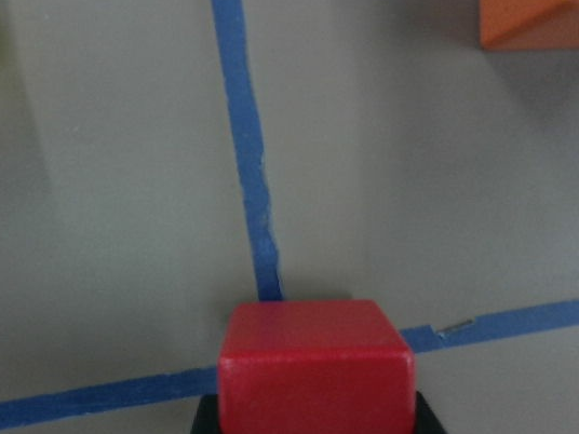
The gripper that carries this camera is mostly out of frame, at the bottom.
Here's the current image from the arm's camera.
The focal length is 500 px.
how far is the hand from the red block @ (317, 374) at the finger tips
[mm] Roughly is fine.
about 44 millimeters

